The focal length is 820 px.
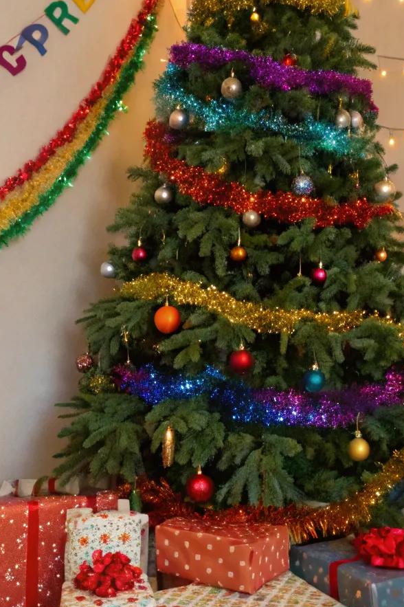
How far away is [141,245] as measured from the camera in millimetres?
2706

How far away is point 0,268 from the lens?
2.89 meters

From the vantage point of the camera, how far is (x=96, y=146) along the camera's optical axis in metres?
3.22

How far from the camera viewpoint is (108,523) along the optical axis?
218 centimetres

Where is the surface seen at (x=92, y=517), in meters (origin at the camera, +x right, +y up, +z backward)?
(-0.29, -0.55, -2.19)

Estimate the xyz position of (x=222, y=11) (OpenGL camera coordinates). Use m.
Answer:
(0.07, 0.94, -2.60)

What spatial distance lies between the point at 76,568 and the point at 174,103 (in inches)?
55.4

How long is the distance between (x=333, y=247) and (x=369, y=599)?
1008 mm

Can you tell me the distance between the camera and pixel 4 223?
9.31 feet

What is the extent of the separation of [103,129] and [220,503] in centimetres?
156

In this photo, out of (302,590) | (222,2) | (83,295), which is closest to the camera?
(302,590)

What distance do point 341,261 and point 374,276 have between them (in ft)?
0.35

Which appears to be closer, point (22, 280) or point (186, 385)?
point (186, 385)

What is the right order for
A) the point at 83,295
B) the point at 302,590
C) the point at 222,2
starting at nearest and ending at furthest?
the point at 302,590
the point at 222,2
the point at 83,295

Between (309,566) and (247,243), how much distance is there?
93 centimetres

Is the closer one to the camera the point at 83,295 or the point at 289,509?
the point at 289,509

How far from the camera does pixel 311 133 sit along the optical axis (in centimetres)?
250

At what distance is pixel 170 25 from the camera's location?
3560 mm

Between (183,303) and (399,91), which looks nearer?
(183,303)

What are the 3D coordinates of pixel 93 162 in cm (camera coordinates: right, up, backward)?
(-43, 56, -323)

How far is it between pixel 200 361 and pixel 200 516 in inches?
17.7

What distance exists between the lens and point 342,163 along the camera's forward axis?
2.61 m

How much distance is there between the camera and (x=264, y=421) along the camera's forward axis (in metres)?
2.48
